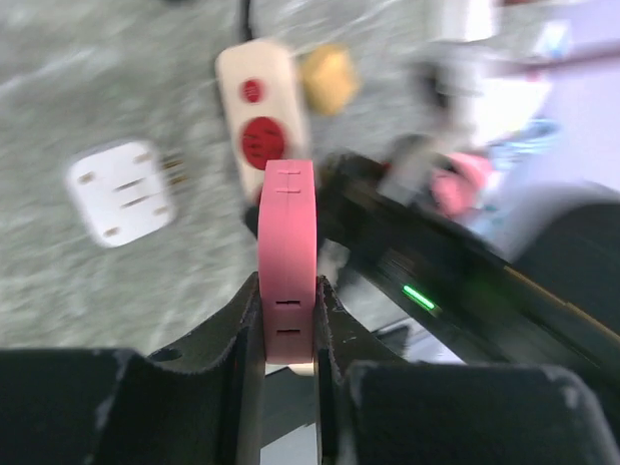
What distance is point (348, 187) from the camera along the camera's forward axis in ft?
0.635

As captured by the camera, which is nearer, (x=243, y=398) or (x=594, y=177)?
(x=243, y=398)

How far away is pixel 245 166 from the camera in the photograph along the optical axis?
285 millimetres

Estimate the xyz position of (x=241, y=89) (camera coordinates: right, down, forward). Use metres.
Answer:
(-0.046, -0.097, 0.268)

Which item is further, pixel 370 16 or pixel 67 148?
pixel 370 16

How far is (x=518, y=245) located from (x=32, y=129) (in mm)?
258

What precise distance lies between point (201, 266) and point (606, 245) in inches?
11.30

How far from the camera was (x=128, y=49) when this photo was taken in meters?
0.244

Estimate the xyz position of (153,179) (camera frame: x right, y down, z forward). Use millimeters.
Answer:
(-107, -36, 268)

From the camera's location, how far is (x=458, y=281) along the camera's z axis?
0.192 m

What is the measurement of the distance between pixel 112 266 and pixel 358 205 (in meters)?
0.195

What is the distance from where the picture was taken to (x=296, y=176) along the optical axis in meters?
0.136

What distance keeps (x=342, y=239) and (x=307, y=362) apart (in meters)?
0.098

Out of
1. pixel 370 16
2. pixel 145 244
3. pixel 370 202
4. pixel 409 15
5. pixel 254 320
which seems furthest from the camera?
pixel 409 15

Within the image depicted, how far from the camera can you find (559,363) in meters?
0.137

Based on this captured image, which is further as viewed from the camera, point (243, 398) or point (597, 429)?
point (243, 398)

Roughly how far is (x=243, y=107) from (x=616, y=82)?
0.609m

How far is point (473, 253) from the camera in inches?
7.56

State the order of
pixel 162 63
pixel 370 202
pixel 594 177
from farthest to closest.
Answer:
pixel 594 177 → pixel 162 63 → pixel 370 202

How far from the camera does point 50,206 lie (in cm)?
24.6

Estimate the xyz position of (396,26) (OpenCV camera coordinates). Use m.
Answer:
(0.087, -0.207, 0.393)

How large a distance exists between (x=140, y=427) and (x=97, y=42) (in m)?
0.260

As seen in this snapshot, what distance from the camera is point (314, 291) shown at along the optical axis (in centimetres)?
12.1
